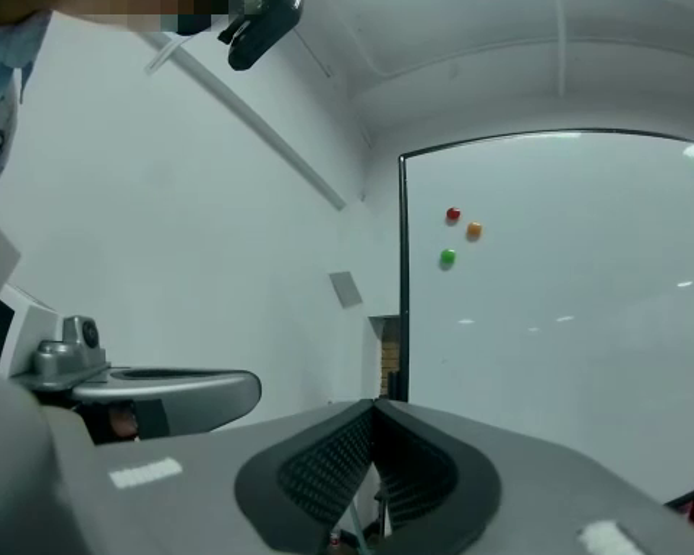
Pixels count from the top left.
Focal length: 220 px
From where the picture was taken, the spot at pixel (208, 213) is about 29.6 inches away.
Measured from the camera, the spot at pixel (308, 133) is 47.0 inches away.
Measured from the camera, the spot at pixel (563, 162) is 12.8 inches away.
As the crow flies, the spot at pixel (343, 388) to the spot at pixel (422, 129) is 78.9 inches.
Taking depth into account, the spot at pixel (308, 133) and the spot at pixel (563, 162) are 49.7 inches apart.
